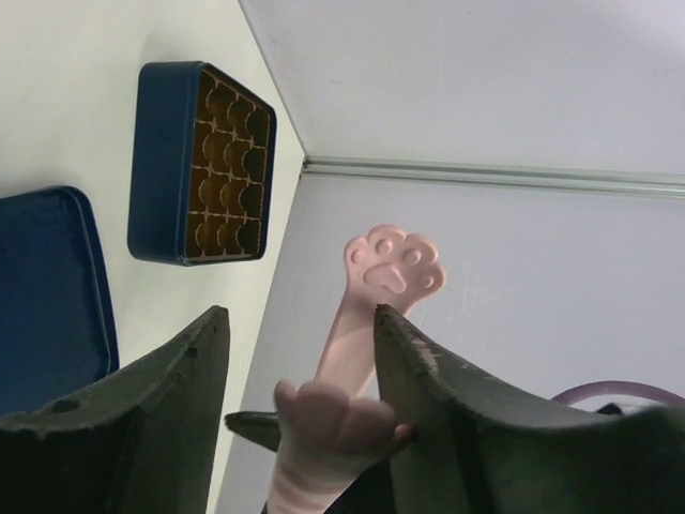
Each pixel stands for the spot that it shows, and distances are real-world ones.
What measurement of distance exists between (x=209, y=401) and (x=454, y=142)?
2.494 feet

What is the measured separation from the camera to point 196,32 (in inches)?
18.58

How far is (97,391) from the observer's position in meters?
0.080

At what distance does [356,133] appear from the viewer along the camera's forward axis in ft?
2.663

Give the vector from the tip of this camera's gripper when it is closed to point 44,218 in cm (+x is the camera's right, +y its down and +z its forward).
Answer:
(-20.0, -4.6, 16.6)

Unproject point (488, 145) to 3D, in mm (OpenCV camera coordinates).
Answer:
(241, -186, 789)

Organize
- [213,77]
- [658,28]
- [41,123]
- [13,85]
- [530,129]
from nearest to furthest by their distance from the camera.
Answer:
1. [13,85]
2. [41,123]
3. [213,77]
4. [658,28]
5. [530,129]

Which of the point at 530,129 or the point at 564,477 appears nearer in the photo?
the point at 564,477

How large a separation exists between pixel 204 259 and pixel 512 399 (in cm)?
39.8

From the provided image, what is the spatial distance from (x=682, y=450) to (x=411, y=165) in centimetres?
86.0

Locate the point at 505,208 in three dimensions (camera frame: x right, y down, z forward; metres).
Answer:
(0.283, -0.085, 0.830)

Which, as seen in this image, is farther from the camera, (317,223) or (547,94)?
(317,223)

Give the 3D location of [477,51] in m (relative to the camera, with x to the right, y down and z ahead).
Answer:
(0.174, -0.266, 0.611)

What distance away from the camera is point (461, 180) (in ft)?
2.810

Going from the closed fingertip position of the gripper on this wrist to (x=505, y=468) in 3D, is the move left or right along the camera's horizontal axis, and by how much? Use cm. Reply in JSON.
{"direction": "right", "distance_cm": 3.2}

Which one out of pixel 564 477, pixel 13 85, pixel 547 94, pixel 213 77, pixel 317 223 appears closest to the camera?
pixel 564 477

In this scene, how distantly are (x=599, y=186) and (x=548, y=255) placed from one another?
0.152 meters

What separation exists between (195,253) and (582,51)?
0.527 meters

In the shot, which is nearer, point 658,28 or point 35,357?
point 35,357

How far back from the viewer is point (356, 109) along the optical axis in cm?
75.4

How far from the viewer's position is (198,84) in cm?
38.8

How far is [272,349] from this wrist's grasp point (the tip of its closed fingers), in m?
0.679

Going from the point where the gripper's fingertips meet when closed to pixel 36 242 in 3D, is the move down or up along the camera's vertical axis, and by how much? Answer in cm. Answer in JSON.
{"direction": "up", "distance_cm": 2.9}

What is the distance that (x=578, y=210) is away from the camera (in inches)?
31.82

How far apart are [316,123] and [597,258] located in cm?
51.2

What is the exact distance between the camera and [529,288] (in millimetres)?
771

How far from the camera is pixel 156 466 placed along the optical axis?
0.069 m
